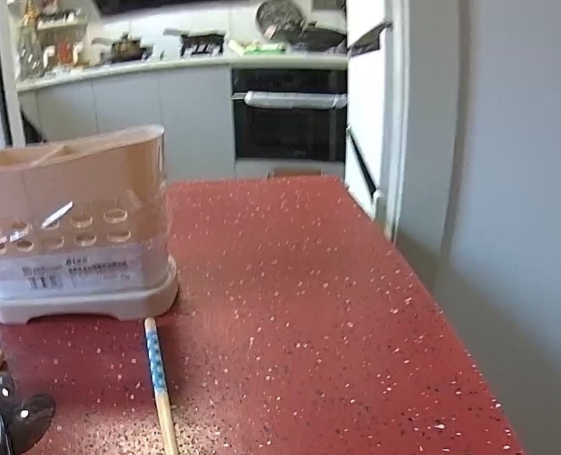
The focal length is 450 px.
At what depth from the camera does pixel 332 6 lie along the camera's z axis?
7.285 feet

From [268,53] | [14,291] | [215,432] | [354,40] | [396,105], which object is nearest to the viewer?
[215,432]

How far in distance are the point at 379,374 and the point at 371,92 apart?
2.260 ft

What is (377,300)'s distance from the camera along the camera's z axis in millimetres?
348

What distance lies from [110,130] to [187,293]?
1965 mm

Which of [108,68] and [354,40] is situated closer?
[354,40]

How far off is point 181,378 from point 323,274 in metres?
0.172

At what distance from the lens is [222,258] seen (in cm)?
41.6

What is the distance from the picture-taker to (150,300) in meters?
0.313

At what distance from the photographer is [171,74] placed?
1962 mm

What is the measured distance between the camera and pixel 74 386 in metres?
0.241

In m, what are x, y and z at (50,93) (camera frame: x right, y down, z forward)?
(-1.135, -0.761, 2.029)

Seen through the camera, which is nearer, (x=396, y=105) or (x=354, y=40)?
(x=396, y=105)

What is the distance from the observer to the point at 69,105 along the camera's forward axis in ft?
6.724

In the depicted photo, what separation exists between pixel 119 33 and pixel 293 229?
2369mm

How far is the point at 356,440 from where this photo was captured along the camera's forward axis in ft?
0.686

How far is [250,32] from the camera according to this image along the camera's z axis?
2315 millimetres

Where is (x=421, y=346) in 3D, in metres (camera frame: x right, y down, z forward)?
(0.099, 0.077, 0.289)

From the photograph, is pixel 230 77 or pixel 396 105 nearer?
pixel 396 105

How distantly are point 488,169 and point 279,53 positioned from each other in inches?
63.38

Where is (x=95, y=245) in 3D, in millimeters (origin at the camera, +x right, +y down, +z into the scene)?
(-128, 9, 294)

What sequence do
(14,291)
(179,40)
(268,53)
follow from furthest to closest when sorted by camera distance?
1. (179,40)
2. (268,53)
3. (14,291)

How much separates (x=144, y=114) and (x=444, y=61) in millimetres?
1782
